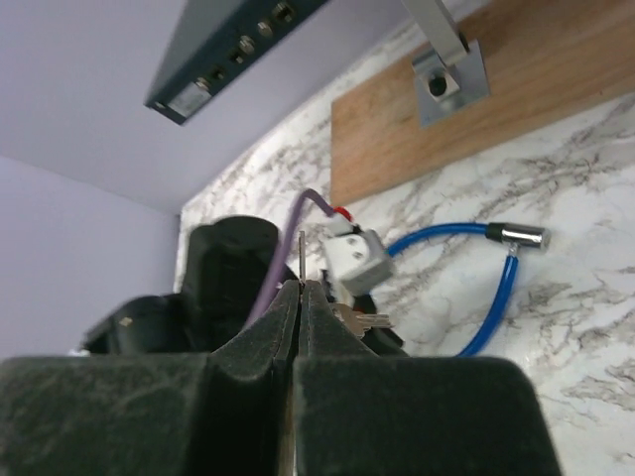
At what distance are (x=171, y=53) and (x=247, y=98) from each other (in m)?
0.39

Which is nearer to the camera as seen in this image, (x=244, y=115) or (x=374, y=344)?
(x=374, y=344)

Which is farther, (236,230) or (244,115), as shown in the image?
(244,115)

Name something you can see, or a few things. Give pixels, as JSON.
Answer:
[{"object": "key", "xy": [302, 253]}]

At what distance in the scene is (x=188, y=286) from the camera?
1.019ft

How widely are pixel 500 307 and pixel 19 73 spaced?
86.6 cm

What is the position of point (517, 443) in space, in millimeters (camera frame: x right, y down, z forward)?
(15, 16, 30)

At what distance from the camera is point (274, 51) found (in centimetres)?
70.0

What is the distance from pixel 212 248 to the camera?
281 millimetres

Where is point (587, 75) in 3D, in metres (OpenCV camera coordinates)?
(0.288, -0.177, 0.414)

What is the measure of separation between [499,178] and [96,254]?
2.875ft

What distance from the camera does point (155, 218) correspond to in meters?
1.07

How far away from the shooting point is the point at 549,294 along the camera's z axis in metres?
0.39

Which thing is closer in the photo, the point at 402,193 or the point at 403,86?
the point at 402,193

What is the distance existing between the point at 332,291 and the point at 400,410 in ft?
1.03

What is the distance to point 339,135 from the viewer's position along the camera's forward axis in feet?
2.22

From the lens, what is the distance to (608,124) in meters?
0.39

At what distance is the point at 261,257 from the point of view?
295 mm
